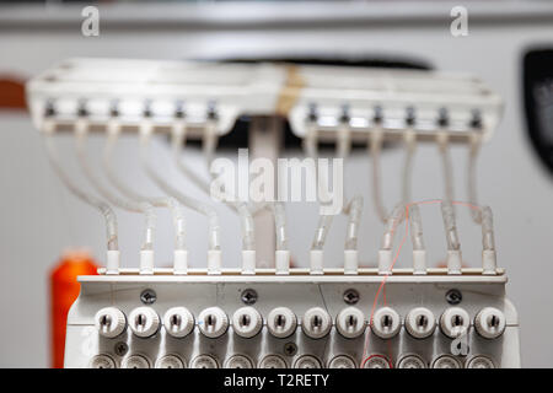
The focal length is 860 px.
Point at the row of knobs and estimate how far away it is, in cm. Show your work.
Position in the image: (309, 326)
Endpoints: (95, 322), (504, 322)
Size in the image = 504 - 95 = 409 px
Physical size ≈ 31.0 cm
Distance from the camera = focal length · physical size / size in the image = 860 · 31.0 / 409 = 65.2 cm
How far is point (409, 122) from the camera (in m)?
0.915
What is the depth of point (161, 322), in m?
0.663
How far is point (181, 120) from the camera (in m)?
0.899
